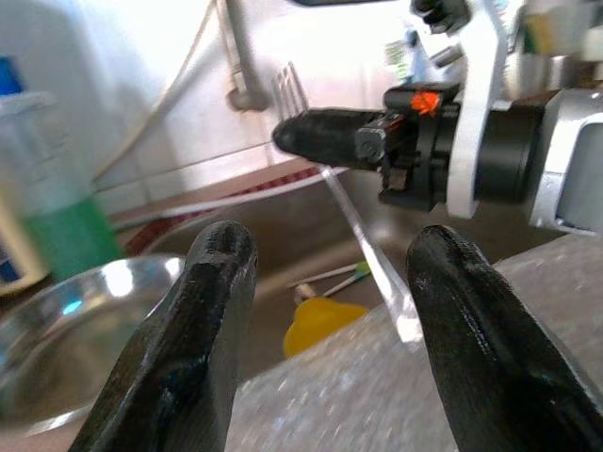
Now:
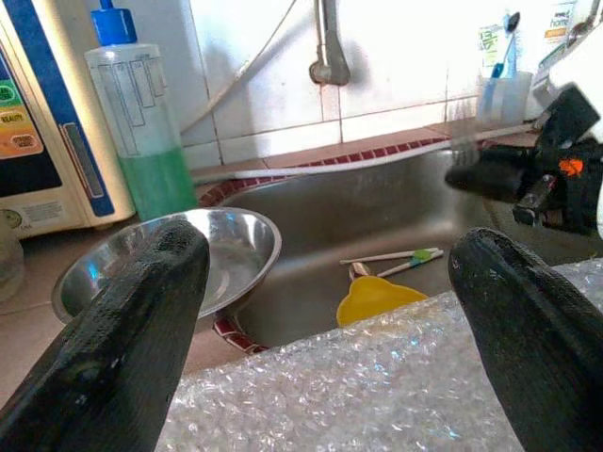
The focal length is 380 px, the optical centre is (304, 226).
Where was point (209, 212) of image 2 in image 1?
[130, 262]
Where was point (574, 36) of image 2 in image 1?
hidden
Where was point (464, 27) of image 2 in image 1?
[373, 43]
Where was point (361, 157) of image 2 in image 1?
[291, 179]
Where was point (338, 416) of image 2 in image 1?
out of view
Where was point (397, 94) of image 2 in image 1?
hidden
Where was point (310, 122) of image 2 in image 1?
[236, 150]
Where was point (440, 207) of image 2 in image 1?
[375, 218]
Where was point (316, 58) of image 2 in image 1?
[232, 86]
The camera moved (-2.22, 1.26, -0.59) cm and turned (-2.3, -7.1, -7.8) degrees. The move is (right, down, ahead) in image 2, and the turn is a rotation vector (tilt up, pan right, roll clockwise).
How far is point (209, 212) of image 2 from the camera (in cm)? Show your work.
Same point in image 1: (130, 262)
Lens distortion: small
With the camera's turn undone = (130, 262) rotated by (2.3, 7.1, 7.8) degrees = (182, 226)
Shift in x = 182 - 209 = -27 px
Pixels from centre = 182 - 304 = -122 px
Depth = (focal length × move right - pixels from centre × move ahead) / shift = (380 × (-2.22) - (-122) × (-0.59)) / (-27) = (-843.6 - 71.98) / (-27) = -915.58 / (-27) = 33.9 cm
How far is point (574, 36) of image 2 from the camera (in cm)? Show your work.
Same point in image 1: hidden, so can't triangulate
Depth ≈ 60.9 cm
